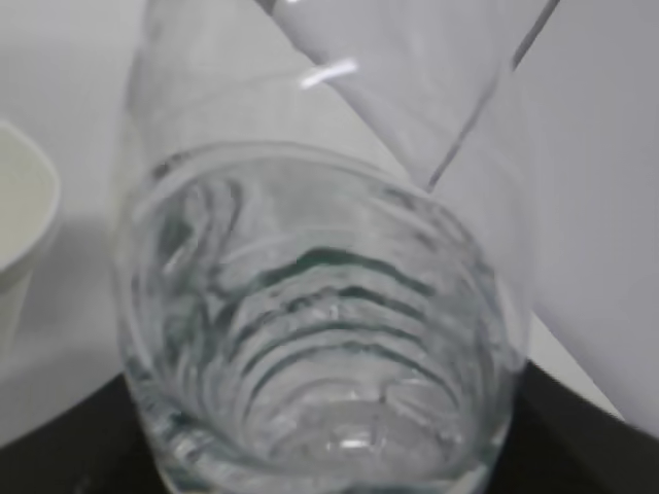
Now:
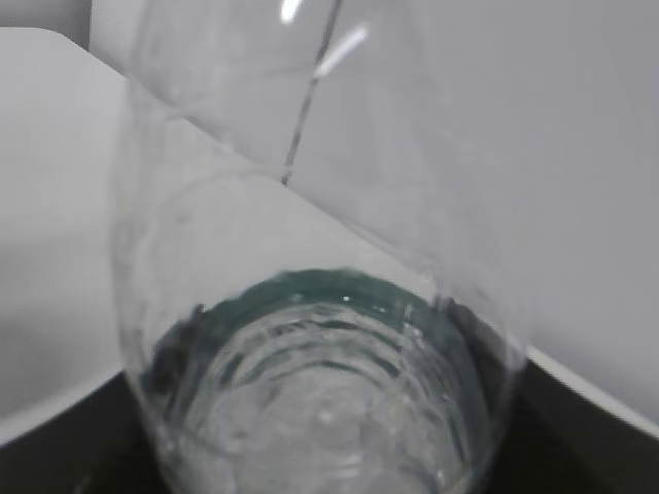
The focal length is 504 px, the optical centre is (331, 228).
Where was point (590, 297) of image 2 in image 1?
out of view
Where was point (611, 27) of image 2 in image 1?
out of view
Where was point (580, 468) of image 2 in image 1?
on the gripper
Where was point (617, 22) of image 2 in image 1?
out of view
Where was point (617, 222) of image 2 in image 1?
out of view
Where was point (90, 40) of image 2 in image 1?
out of view
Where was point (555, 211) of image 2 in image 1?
out of view
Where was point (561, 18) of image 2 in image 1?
out of view
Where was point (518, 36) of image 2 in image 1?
out of view
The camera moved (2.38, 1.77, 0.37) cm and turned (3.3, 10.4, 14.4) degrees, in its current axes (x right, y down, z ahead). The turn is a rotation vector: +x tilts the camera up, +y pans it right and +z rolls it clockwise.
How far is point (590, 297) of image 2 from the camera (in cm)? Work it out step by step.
In image 1: out of view, so can't triangulate
Estimated depth ~ 35.7 cm
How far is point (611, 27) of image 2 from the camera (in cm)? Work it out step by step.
In image 1: out of view, so can't triangulate
Estimated depth ~ 32.4 cm
